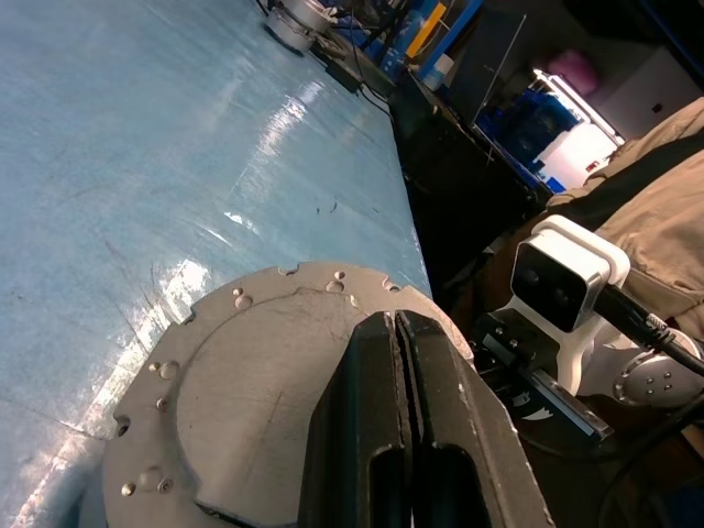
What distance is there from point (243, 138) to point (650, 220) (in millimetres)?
629

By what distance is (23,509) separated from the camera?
11.8cm

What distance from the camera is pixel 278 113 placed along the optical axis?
45.6cm

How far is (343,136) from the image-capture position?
557 millimetres

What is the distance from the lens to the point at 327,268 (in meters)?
0.130

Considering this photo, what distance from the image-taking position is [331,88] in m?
0.698

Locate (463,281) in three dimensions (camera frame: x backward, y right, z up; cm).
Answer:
(-95.3, 24.6, -3.0)

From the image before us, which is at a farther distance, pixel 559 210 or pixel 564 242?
pixel 559 210

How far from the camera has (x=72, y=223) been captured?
19.3cm

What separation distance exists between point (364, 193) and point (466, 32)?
2.865 ft

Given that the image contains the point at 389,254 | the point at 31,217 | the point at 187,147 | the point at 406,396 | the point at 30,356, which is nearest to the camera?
the point at 406,396

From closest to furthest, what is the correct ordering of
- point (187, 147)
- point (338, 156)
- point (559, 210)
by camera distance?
point (187, 147), point (338, 156), point (559, 210)

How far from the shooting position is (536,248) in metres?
0.201

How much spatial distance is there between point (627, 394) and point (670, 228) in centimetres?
45.5

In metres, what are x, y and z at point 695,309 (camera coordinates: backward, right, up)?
(-0.524, 0.423, -0.051)

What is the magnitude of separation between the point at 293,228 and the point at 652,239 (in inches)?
22.95

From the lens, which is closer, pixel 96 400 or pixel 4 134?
pixel 96 400

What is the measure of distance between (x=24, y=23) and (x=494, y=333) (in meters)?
0.352

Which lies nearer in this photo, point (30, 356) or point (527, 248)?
point (30, 356)

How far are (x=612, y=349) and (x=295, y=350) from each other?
0.256 m

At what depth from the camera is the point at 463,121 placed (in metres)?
0.868

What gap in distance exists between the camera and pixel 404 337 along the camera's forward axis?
0.084m

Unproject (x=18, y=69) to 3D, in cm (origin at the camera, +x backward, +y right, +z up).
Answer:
(-24.2, -18.9, 11.3)
